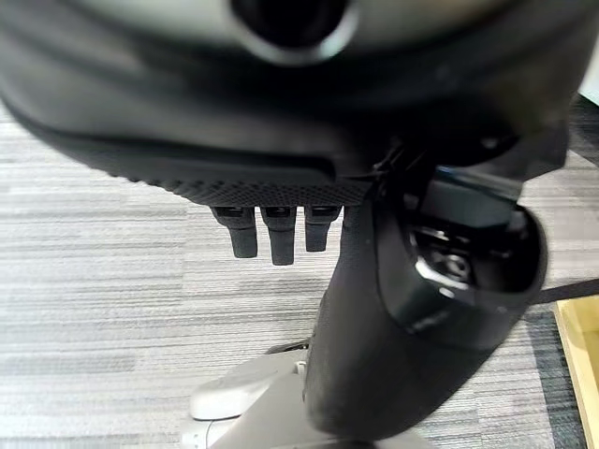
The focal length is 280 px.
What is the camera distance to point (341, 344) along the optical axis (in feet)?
0.242

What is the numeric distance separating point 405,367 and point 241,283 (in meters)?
0.591

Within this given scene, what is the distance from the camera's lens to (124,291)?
23.93 inches

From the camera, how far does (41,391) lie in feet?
1.819

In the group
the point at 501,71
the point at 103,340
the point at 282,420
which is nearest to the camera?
the point at 501,71

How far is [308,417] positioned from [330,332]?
46 millimetres

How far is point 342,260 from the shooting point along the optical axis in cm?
7.6

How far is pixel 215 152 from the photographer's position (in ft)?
0.206

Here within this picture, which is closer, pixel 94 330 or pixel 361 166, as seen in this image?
pixel 361 166

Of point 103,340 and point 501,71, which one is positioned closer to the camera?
point 501,71

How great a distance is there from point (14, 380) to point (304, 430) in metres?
0.789

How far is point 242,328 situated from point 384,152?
1.968 ft

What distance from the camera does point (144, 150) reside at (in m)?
0.060

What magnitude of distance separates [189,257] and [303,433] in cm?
59.1

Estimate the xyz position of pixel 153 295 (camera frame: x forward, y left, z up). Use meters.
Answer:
(0.609, 0.347, -0.127)

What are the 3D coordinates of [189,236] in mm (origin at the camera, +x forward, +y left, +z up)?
(638, 281, 0)

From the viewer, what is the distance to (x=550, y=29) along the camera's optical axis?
4.3cm

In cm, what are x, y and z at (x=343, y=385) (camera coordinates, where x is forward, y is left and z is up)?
(7.5, -0.8, -4.0)

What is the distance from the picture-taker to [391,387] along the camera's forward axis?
6.8 cm

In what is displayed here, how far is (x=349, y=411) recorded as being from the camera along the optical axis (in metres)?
0.078

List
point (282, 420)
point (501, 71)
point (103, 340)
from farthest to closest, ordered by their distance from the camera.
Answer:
point (103, 340), point (282, 420), point (501, 71)

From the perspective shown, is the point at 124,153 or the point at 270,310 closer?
the point at 124,153

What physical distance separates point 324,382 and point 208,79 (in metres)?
0.079
